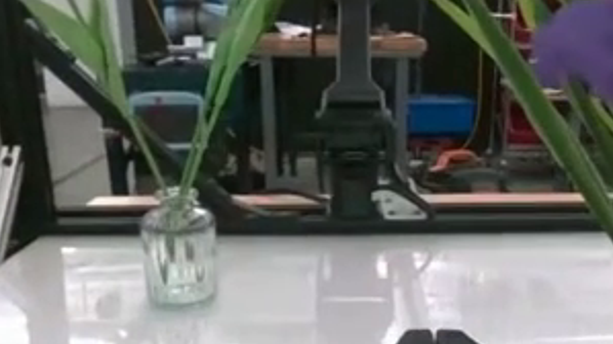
Distance of the spot at pixel (345, 168) relative to the spot at pixel (226, 213), in centimeters? Answer: 14.5 cm.
Give me the depth of the spot at pixel (146, 312). Measure in centimeters. Answer: 56.5 cm.
Where along the depth axis is the spot at pixel (226, 213), counting from the camera, in centimeters? Answer: 76.5 cm.
Camera-wise, the spot at pixel (345, 168) or the spot at pixel (154, 295), which is closer? Answer: The spot at pixel (154, 295).
Checking: how far is the spot at pixel (128, 179) from my camera right now, in centimeters? Answer: 300.7 cm.
